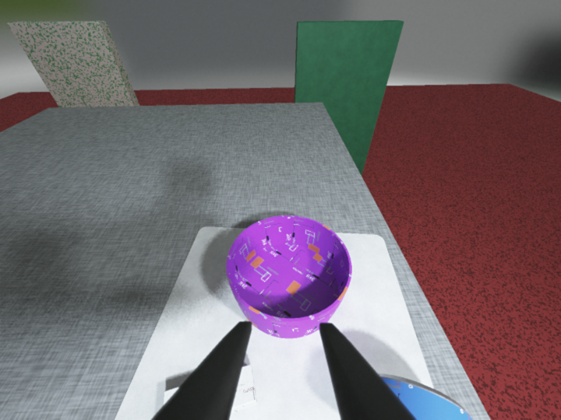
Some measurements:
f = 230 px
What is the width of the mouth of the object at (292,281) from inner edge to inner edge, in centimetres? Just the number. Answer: 15.0
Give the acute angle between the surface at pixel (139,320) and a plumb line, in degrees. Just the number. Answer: 90
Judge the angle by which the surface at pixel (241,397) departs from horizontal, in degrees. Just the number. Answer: 0
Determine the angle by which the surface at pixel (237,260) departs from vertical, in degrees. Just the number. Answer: 5
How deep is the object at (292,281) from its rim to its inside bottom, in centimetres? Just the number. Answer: 5.9
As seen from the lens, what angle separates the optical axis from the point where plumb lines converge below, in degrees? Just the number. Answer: 48
